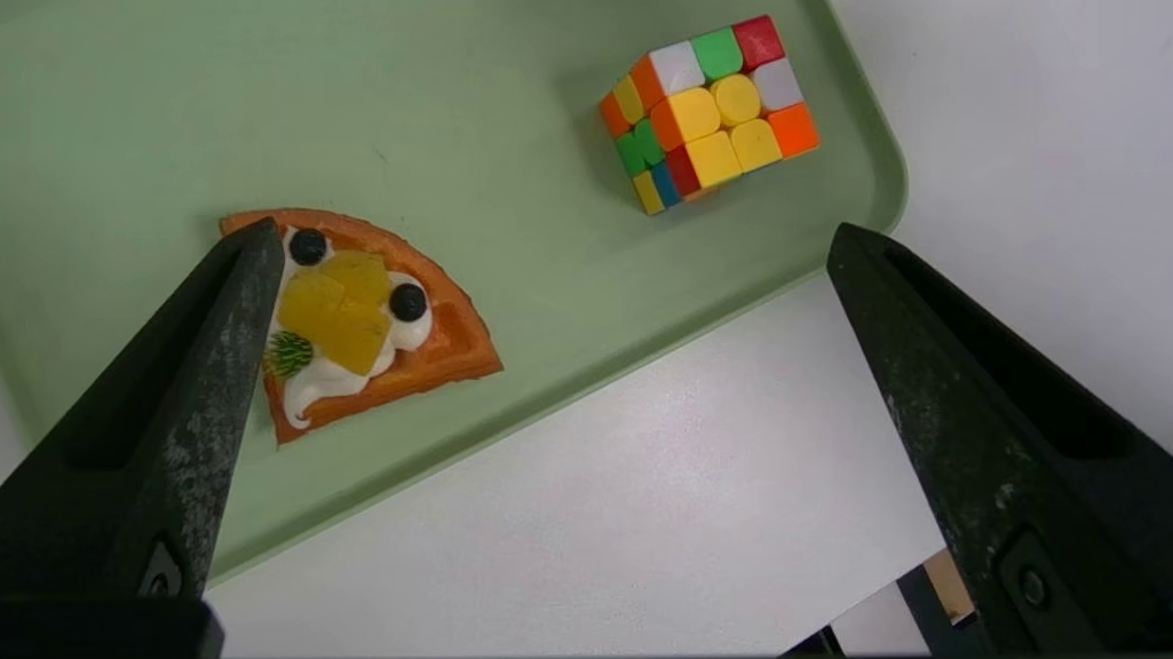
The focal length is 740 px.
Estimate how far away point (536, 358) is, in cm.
30.7
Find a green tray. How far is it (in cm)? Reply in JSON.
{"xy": [192, 36], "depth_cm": 29.4}
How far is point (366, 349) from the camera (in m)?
0.244
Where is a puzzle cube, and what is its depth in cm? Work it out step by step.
Position in the image: (706, 116)
Opposite edges: (617, 149), (793, 75)
Span in pixels = √((793 - 617)² + (149 - 75)²) = 191 px
Actual span ≈ 7.5 cm
Distance from the camera = focal length · actual span / span in pixels = 740 · 7.5 / 191 = 29.1 cm
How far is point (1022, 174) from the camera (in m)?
0.368
